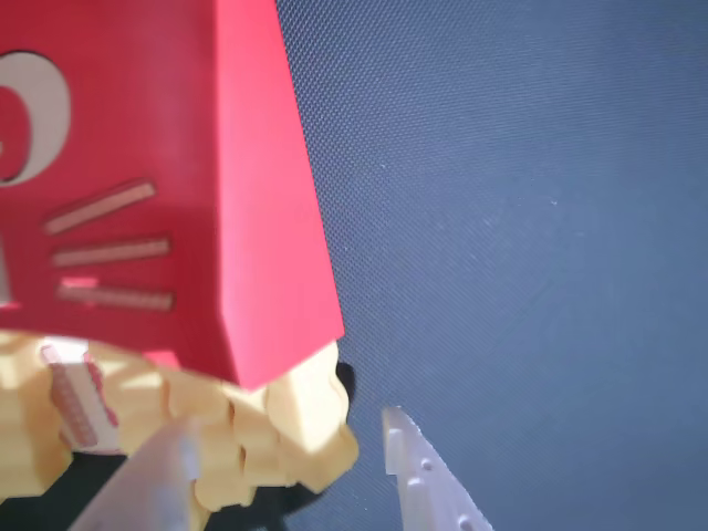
point (366, 55) distance from lens: 13.4 centimeters.
depth of point (674, 199): 14.5 centimeters.
Distance (point (512, 195), point (373, 113)): 3.8 centimeters.
point (512, 195) depth from viewpoint: 14.2 centimeters.
